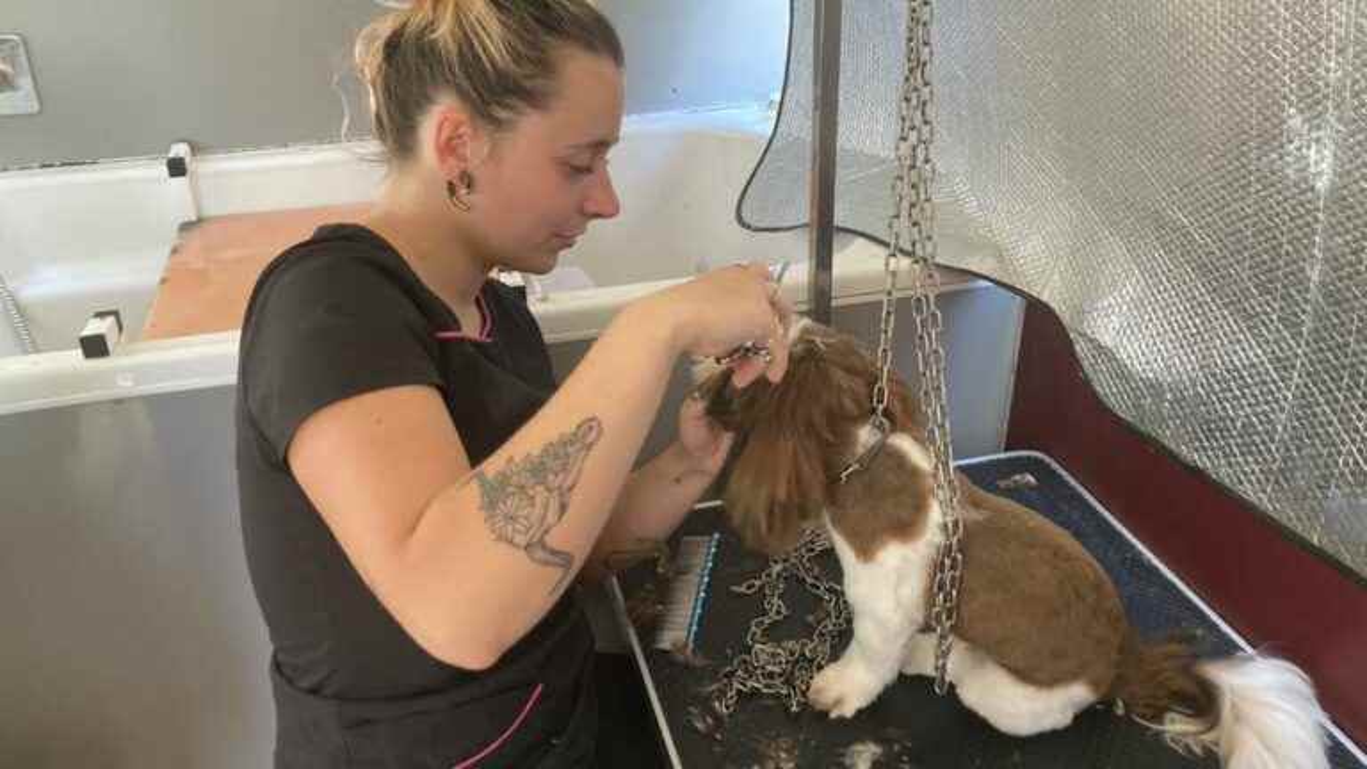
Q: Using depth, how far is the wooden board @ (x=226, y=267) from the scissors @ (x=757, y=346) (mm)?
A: Roughly 1156 millimetres.
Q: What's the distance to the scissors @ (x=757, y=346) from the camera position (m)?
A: I'd estimate 1.350 metres.
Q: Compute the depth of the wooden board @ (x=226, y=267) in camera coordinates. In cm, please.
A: Somewhere near 220.4 centimetres.
